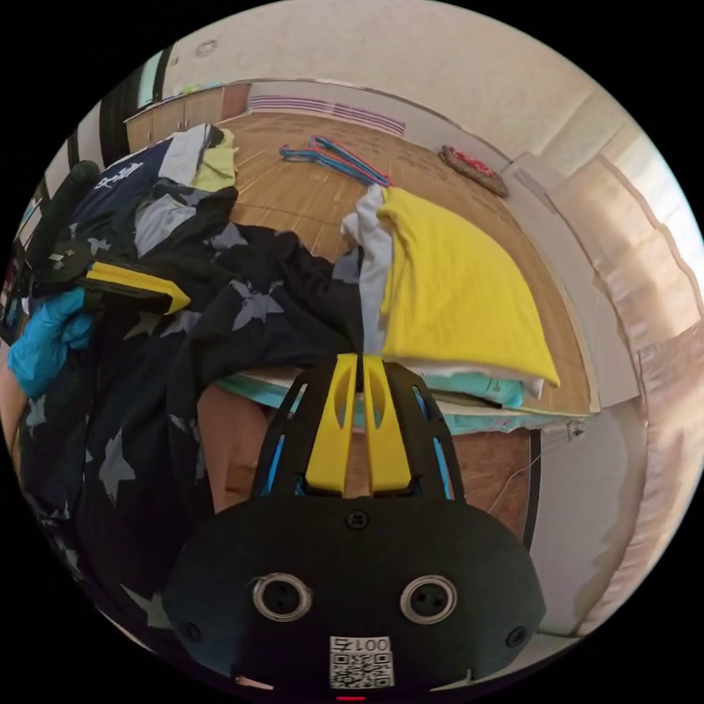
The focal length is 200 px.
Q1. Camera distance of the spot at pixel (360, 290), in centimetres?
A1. 19.4cm or so.

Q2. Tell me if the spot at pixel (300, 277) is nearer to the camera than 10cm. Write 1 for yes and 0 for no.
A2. 0

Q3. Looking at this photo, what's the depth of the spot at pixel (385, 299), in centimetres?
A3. Its depth is about 14.9cm.

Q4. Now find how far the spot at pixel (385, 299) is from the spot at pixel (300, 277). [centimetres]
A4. Approximately 10.8cm.

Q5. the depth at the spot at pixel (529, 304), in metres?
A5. 0.195m.

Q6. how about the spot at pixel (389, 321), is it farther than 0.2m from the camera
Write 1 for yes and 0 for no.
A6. 0

